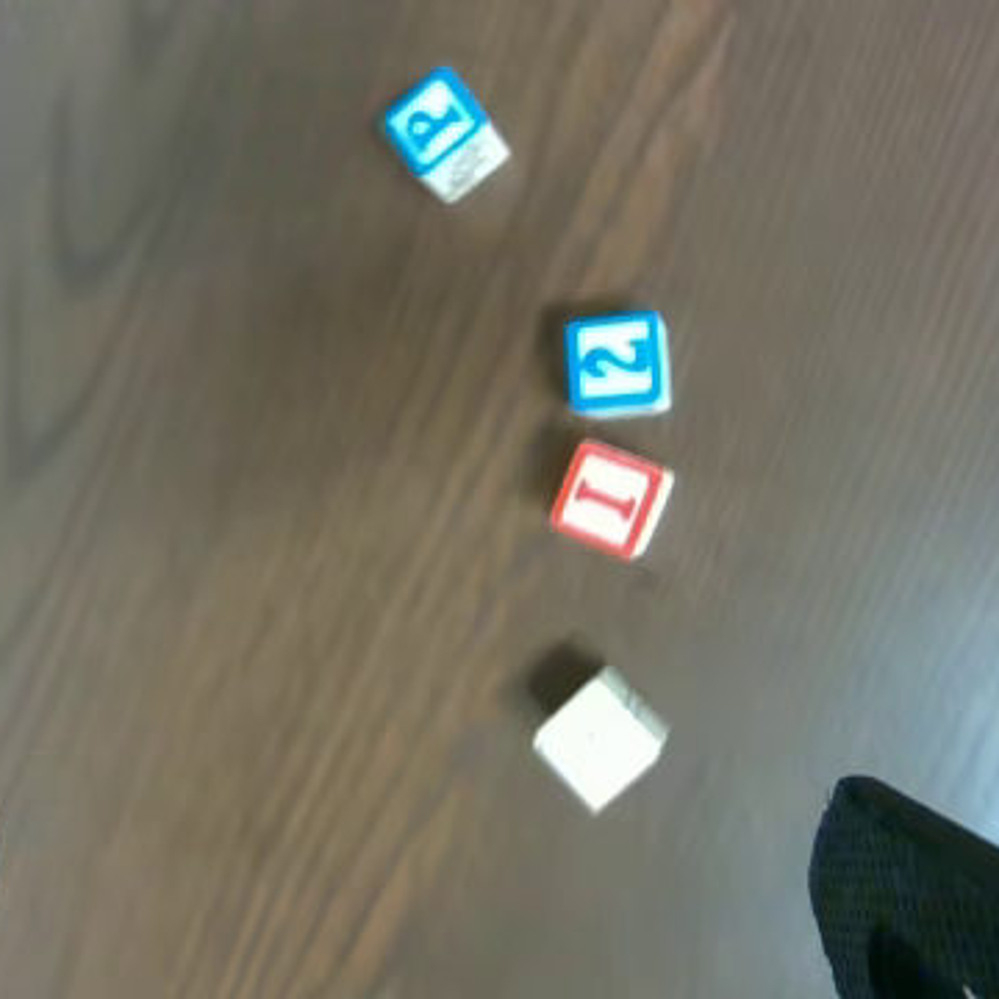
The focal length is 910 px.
[request] From this photo, how wide is the block at x=445, y=137, in meters?
[reply] about 0.031 metres
[request] Camera-to-block at x=445, y=137 range, in meters?
[reply] about 0.314 metres
[request] Can you tell how far the cube at x=598, y=739 is from the camera, in meters?
[reply] about 0.292 metres
